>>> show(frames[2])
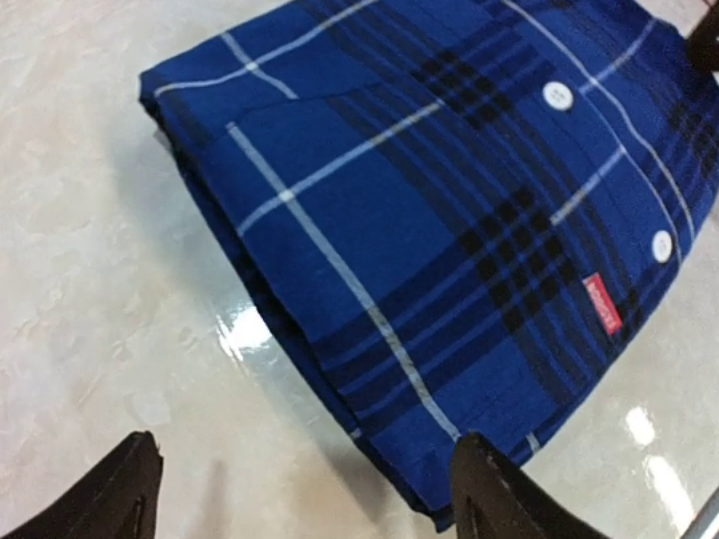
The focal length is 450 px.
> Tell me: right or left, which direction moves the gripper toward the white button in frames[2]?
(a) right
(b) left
(a) right
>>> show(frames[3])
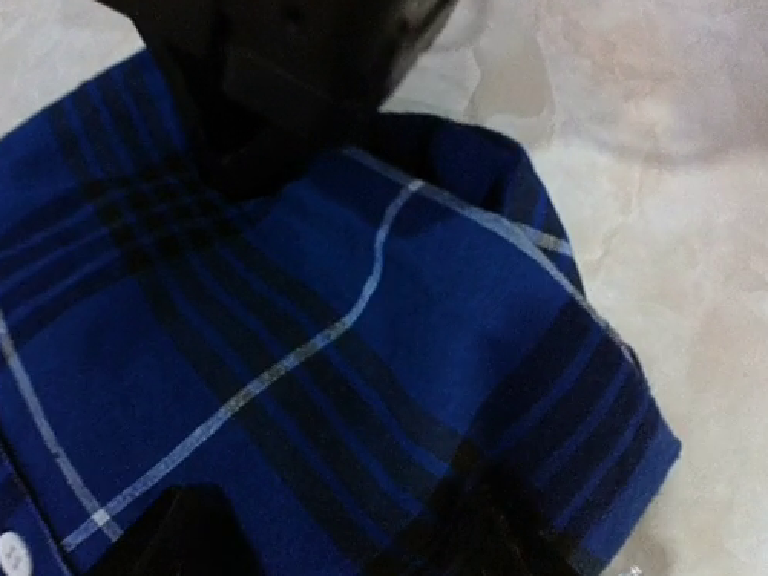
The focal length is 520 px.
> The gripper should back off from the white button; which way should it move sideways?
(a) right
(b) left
(a) right
